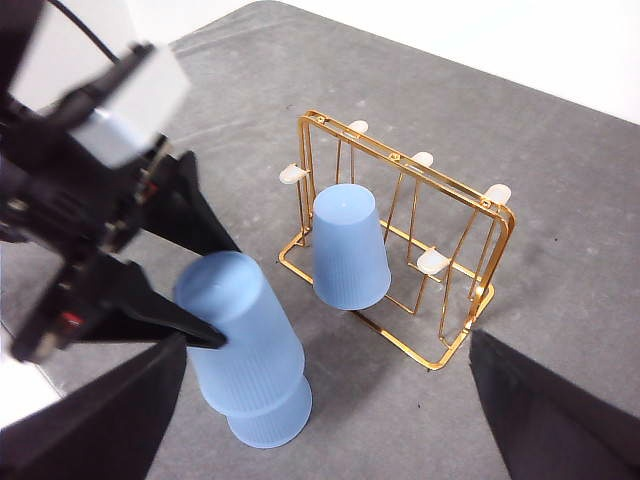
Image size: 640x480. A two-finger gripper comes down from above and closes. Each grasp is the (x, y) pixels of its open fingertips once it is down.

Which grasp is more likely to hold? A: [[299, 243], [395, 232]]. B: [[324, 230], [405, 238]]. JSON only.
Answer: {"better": "A", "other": "finger_hits_object"}

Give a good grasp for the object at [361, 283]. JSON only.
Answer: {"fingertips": [[306, 231], [386, 238]]}

